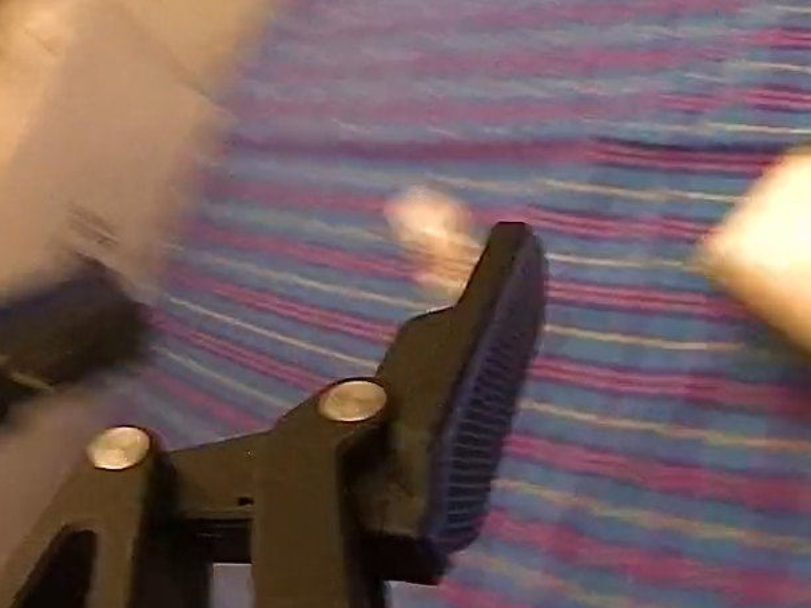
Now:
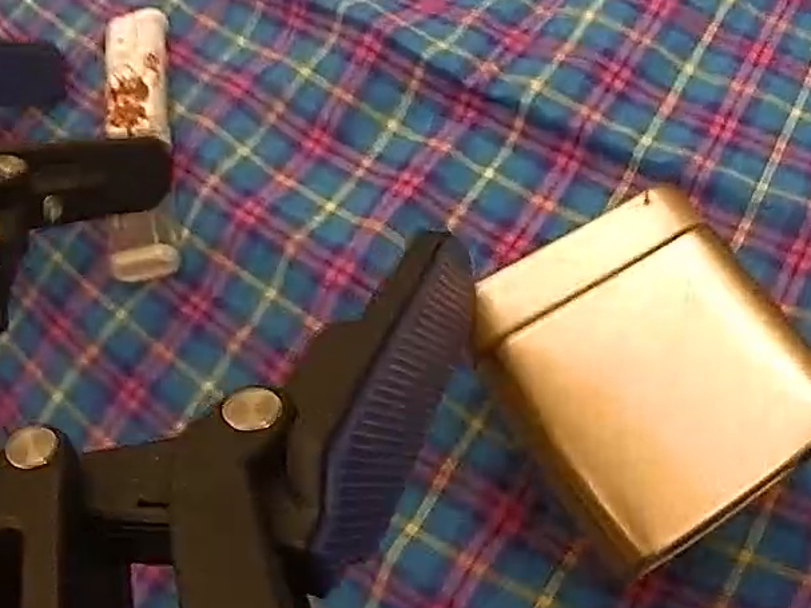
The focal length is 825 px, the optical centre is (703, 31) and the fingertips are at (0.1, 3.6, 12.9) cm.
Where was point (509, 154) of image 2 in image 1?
[725, 179]
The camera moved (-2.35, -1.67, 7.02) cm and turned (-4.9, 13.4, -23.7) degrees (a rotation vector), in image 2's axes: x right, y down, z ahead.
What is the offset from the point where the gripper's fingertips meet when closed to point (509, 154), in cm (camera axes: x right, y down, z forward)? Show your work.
Same point in image 1: (725, 179)
Lens distortion: small
With the camera's turn undone = (725, 179) rotated by (4.9, -13.4, 23.7) degrees = (487, 68)
Disparity in y = 68 − 154 = -86 px
Pixels from centre = 68 − 31 = 37 px
Depth = (focal length × move down − pixels from centre × move ahead) ÷ disparity = (825 × (-1.67) − 37 × 7.02) ÷ (-86) = (-1377.75 − 259.74) ÷ (-86) = -1637.49 ÷ (-86) = 19.0 cm
Right of the camera = (x − centre x) × depth ÷ focal length = (509 − 703) × 19.0 ÷ 825 = -4.5 cm
Down from the camera = (y − centre y) × depth ÷ focal length = (154 − 31) × 19.0 ÷ 825 = 2.8 cm
From the fingertips = (right, down, depth) − fingertips = (-4.5, 2.8, 19.0) − (0.1, 3.6, 12.9) = (-4.6, -0.8, 6.1) cm
Would the fingertips close on that exact spot? no
